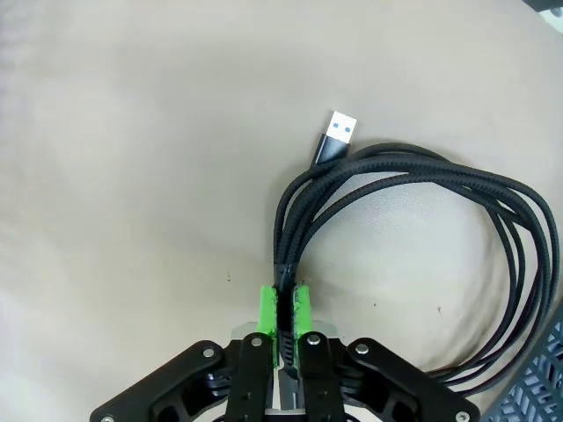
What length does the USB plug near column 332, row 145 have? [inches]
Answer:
1.0 inches
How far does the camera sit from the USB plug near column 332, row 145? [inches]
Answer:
5.9 inches
